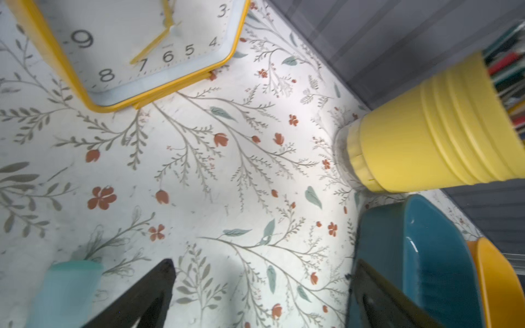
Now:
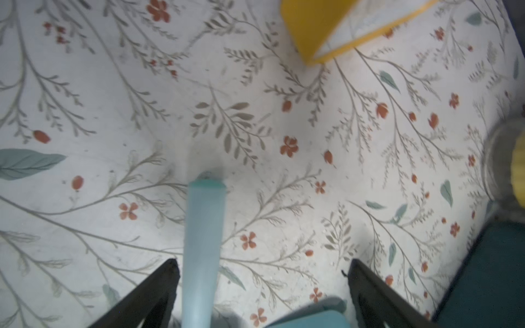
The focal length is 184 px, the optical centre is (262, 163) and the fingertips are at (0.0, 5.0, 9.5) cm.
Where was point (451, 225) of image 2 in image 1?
[328, 226]
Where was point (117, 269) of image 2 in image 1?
out of view
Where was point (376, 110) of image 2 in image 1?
[213, 140]
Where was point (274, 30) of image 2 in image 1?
[65, 85]
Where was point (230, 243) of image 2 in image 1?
out of view
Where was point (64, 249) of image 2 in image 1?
out of view
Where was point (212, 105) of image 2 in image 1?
out of view
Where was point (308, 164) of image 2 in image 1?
[133, 212]
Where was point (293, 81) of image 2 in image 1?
[100, 129]
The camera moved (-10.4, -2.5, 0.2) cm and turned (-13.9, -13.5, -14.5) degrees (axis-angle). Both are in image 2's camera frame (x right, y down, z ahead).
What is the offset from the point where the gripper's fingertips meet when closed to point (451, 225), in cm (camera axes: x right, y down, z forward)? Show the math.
Match in image 1: (328, 226)
Lens distortion: small
With the camera's turn undone = (328, 226) rotated by (13.9, 13.5, 14.5) degrees = (362, 204)
Shift in x = 362 - 451 = -89 px
Pixels from centre = 362 - 262 = 100 px
Depth = (focal length * move right - pixels from centre * move ahead) / shift = (184 * (-10.4) - 100 * 0.2) / (-89) = (-1913.6 - 20) / (-89) = -1933.6 / (-89) = 21.7 cm
Right of the camera ~ 22.4 cm
Down from the camera ~ 6.9 cm
From the fingertips = (right, down, depth) - fingertips = (22.4, 6.9, 21.7) - (0.0, 5.0, 9.5) = (22.4, 1.9, 12.2) cm
Between the fingers? no
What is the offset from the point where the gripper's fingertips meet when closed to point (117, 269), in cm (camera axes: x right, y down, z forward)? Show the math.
Match in image 1: out of view, so can't triangulate
Depth by eye ~ 12.4 cm
Right of the camera ~ -9.7 cm
Down from the camera ~ 6.7 cm
From the fingertips = (right, down, depth) - fingertips = (-9.7, 6.7, 12.4) - (0.0, 5.0, 9.5) = (-9.7, 1.7, 2.9) cm
Between the fingers? no
